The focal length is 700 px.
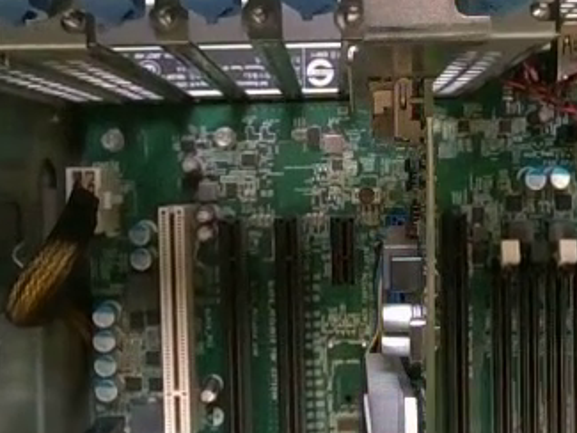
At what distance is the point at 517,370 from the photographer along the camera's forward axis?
0.260 metres

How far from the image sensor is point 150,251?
0.264 meters

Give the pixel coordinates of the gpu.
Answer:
(419,297)

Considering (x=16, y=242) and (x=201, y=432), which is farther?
(x=201, y=432)

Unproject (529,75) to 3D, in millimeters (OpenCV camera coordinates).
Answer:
(81, -48, 229)

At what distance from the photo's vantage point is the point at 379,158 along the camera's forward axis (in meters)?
0.261

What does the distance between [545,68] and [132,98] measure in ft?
0.488

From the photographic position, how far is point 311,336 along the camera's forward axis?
0.265 meters

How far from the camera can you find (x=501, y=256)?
24.4 cm

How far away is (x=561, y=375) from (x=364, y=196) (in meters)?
0.099

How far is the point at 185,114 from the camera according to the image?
0.266 meters

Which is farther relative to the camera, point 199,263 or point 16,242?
point 199,263

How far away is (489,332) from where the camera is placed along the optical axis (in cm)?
26.0

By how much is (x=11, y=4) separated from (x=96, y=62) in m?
0.035

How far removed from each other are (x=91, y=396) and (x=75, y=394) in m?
0.011

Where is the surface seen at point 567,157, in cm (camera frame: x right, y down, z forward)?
(10.5, -2.2, 25.6)

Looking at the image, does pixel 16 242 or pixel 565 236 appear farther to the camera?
pixel 565 236

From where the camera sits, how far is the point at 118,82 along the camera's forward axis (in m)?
0.211
